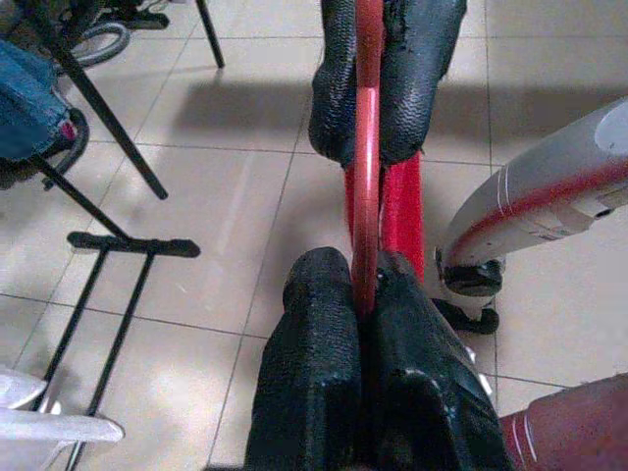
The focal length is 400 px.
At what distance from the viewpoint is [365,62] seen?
0.207 feet

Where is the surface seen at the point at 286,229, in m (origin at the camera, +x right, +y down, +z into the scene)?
(-0.081, -0.025, 1.037)

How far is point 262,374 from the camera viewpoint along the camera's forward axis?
6.6cm

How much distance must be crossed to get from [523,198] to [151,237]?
938 mm

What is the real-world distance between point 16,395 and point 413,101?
859mm

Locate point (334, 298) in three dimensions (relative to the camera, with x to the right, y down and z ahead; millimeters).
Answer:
(3, 10, 68)

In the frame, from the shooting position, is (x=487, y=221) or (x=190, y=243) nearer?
(x=487, y=221)

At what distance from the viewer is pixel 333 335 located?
0.203 ft

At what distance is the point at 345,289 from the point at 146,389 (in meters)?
0.952

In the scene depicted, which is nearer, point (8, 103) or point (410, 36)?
point (410, 36)

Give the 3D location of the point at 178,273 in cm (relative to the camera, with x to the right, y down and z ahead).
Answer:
(-35.3, 8.7, 100.7)

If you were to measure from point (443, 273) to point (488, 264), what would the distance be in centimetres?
8.1

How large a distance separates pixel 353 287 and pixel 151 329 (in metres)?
0.982

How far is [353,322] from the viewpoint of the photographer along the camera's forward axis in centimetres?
6.7

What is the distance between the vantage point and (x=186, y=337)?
0.925m

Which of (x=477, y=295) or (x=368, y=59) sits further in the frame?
(x=477, y=295)

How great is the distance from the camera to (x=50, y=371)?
2.972 feet

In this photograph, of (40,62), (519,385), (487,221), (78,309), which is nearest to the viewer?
(487,221)

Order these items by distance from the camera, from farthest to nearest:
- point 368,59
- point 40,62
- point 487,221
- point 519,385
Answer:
1. point 519,385
2. point 40,62
3. point 487,221
4. point 368,59

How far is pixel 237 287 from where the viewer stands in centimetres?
97.2

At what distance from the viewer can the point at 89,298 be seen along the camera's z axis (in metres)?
1.002

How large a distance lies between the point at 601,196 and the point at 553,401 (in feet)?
0.581

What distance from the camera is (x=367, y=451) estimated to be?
6.3 centimetres
